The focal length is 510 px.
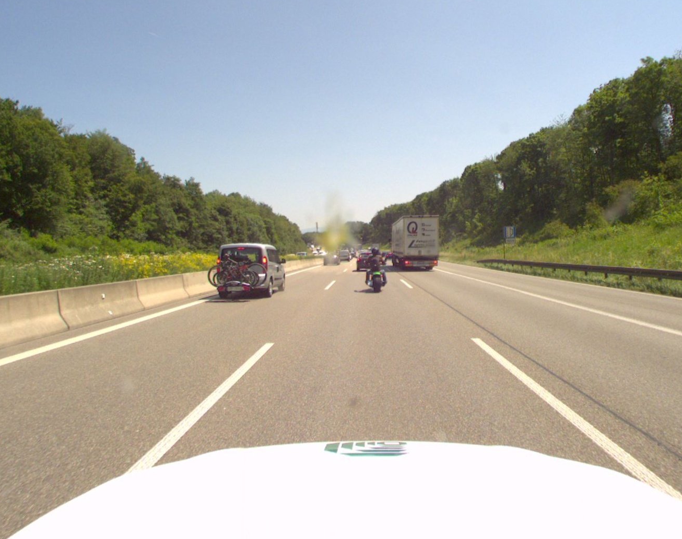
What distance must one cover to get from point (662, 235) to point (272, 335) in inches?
881

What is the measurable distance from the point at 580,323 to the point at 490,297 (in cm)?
557

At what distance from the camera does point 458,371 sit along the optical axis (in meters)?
6.19

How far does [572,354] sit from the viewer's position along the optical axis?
7128 millimetres

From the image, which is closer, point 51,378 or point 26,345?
point 51,378

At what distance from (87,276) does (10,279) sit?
183 centimetres

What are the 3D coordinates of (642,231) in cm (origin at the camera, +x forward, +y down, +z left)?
(2748, -210, -1678)

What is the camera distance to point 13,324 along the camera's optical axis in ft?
29.8

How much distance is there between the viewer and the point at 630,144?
76.4 metres

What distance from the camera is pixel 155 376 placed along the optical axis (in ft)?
21.0

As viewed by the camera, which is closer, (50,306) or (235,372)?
(235,372)

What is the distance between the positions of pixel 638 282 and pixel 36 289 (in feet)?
60.9

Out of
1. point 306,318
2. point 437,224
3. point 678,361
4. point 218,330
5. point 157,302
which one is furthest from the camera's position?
point 437,224

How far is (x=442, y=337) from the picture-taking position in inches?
340

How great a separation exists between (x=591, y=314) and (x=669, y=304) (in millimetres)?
3188

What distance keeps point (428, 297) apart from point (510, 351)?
8.49m

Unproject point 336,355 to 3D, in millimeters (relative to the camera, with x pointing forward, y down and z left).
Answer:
(7334, 1220, 61)

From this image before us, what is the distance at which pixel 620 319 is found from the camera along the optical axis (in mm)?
10291

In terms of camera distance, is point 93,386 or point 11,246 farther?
point 11,246

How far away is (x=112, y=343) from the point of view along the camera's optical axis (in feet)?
29.0

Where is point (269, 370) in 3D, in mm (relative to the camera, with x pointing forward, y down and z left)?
(6690, 1286, 915)

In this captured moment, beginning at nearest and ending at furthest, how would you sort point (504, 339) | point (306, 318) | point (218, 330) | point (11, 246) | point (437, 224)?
point (504, 339) → point (218, 330) → point (306, 318) → point (437, 224) → point (11, 246)

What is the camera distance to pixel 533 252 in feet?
126
